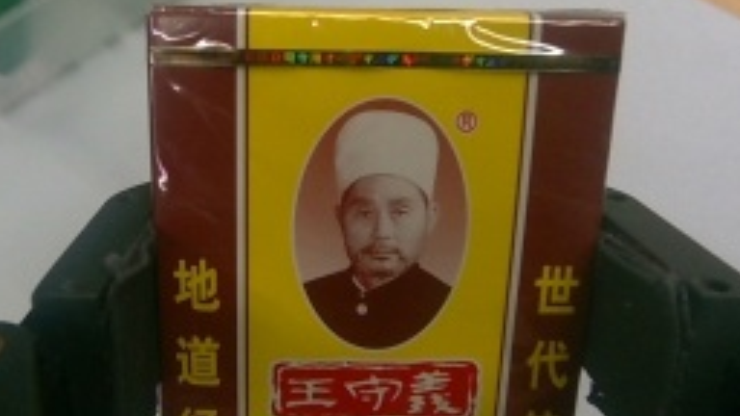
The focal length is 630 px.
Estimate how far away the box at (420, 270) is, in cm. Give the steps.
Real size ≈ 5.5 cm
Endpoints: (160, 270), (588, 270)
Apparent size = 588 − 160 = 428 px
Distance from the camera = focal length × real size ÷ apparent size = 630 × 5.5 ÷ 428 = 8.1 cm
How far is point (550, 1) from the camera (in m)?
0.318
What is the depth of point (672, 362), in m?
0.068
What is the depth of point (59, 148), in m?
0.285
